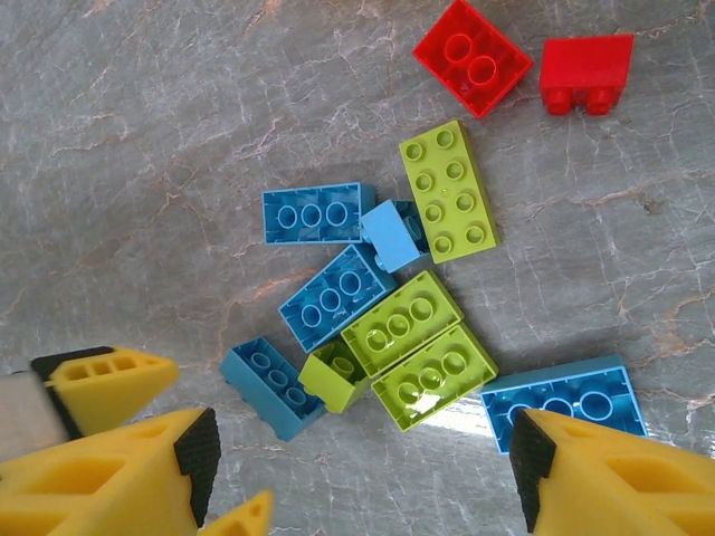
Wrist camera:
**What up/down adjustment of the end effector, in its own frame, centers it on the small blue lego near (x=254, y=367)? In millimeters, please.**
down: 101

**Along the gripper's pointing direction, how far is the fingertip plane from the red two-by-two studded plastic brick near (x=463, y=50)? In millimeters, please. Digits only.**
159

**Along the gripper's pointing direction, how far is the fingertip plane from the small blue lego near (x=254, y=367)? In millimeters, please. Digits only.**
144

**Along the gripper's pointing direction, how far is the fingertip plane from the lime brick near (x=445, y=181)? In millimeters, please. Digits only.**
139

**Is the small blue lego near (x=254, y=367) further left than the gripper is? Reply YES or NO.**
YES

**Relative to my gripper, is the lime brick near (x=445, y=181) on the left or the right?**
right

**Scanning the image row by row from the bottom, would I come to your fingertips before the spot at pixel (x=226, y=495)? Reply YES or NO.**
NO

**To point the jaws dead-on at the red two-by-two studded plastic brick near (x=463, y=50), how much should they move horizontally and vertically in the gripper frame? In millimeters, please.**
right: 47, up: 74

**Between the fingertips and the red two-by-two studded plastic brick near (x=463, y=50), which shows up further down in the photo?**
the fingertips

